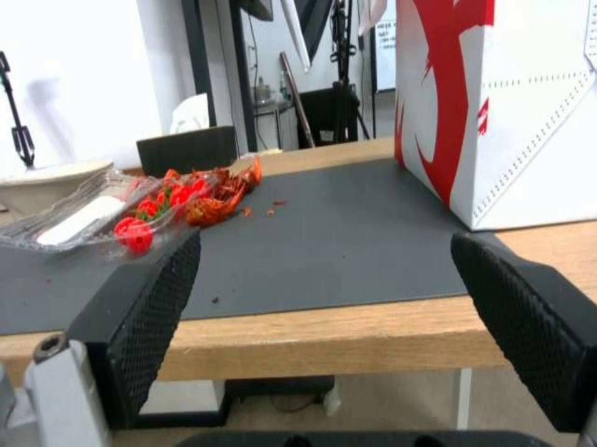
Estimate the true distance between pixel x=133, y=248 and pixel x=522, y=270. approx 351 millimeters
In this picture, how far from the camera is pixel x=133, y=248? Its depth is about 332 millimeters.
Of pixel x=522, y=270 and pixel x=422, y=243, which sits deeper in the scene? Pixel x=422, y=243.
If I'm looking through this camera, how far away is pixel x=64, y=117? Around 871 millimeters.
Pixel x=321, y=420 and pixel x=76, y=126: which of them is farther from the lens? Pixel x=321, y=420 is the farther one.
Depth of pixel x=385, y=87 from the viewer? I'd estimate 2475 millimeters.
